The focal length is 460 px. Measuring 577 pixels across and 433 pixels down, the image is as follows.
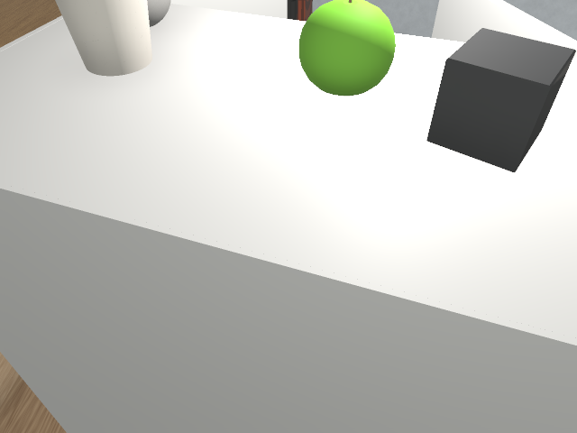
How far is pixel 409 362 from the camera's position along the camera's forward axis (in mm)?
257

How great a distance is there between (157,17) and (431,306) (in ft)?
1.250

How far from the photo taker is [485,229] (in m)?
0.258

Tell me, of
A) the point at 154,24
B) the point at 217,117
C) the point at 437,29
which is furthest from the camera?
the point at 437,29

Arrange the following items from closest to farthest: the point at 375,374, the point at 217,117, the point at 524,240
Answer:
1. the point at 524,240
2. the point at 375,374
3. the point at 217,117

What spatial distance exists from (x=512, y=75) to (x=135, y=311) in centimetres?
28.9

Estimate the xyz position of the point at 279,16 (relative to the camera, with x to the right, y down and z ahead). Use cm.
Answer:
(-1.4, -30.0, 69.5)

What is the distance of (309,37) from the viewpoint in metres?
0.331

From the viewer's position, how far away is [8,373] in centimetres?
88.9

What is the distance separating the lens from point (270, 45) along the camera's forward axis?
43.7 centimetres

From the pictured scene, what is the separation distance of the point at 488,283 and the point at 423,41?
0.961 feet

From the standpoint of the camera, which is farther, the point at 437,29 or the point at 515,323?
the point at 437,29

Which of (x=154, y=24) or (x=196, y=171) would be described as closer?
(x=196, y=171)

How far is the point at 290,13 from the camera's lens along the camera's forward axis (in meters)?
2.008

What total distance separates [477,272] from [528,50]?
0.150 m

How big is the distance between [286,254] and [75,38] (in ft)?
0.893

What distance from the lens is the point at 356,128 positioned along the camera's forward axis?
33.3 centimetres

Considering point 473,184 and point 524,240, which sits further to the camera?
point 473,184

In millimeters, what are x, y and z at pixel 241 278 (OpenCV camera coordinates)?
(-27, 35, 260)

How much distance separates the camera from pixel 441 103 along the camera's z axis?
0.297 m

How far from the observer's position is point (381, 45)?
0.324 meters

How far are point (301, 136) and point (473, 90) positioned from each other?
0.114 meters

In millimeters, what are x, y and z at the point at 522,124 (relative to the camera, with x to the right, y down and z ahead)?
(138, -55, 273)
